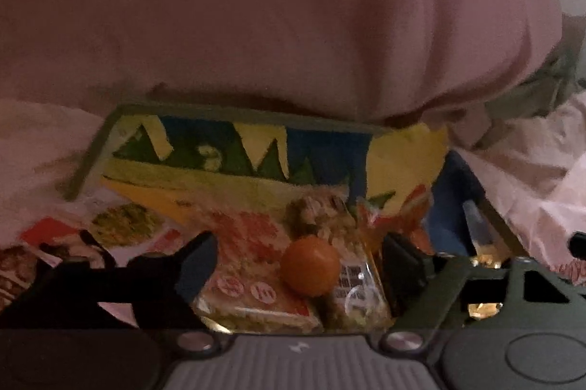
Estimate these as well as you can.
In image terms, the vertical direction the mandarin must move to reach the tray near <220, 113> is up.
Horizontal move in the image needed to bring the tray near <220, 113> to the mandarin: right.
Pushing the mandarin to the tray near <220, 113> moves it, in depth from the camera, farther
Judged by distance to the camera, the tray near <220, 113> versus the noodle packet is farther.
Vertical direction of the noodle packet from the tray near <220, 113> in the frame: down
